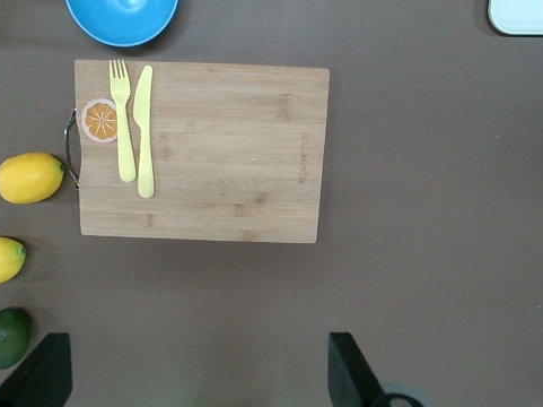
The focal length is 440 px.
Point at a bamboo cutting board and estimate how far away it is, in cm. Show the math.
Pixel: (238, 129)
Endpoints: (82, 146), (322, 156)
Size in the image = √((322 − 82)² + (156 − 146)²) = 240 px
True size ≈ 32.1 cm
Distance from the camera = focal length × true size / size in the image = 440 × 32.1 / 240 = 58.9 cm
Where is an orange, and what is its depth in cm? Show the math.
Pixel: (97, 114)
Endpoints: (99, 98), (99, 141)
Size in the image = 141 − 98 = 43 px
True size ≈ 5.6 cm
Distance from the camera = focal length × true size / size in the image = 440 × 5.6 / 43 = 57.3 cm
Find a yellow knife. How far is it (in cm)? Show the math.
Pixel: (142, 97)
Endpoints: (142, 70), (144, 197)
Size in the image = √((144 − 142)² + (197 − 70)²) = 127 px
True size ≈ 16.7 cm
Distance from the camera = focal length × true size / size in the image = 440 × 16.7 / 127 = 57.9 cm
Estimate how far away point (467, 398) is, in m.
0.68
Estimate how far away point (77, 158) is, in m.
0.60
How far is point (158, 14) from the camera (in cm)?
53.7
